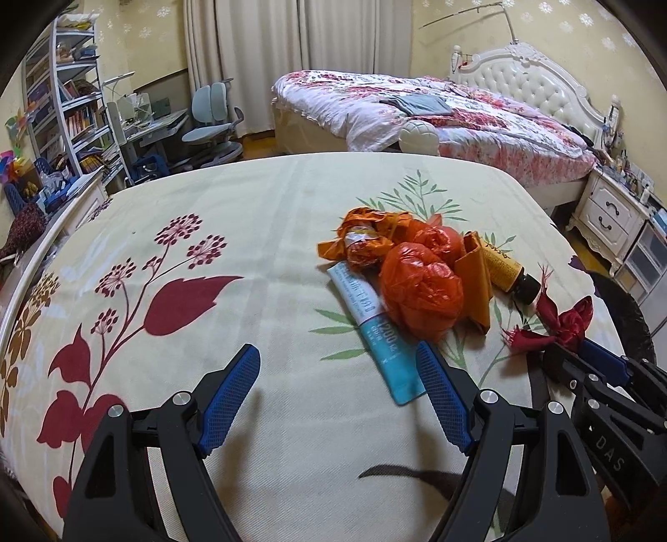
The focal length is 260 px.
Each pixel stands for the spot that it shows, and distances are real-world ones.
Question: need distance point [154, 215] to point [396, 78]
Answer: 225 centimetres

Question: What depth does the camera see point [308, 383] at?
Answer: 13 centimetres

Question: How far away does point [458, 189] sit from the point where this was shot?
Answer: 26 centimetres

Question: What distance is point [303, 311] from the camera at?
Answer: 16 centimetres

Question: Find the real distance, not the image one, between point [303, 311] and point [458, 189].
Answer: 23 centimetres

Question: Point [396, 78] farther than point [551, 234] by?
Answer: 141 centimetres

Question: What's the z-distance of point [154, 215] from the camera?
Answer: 26 centimetres

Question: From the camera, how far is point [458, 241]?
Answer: 13 centimetres

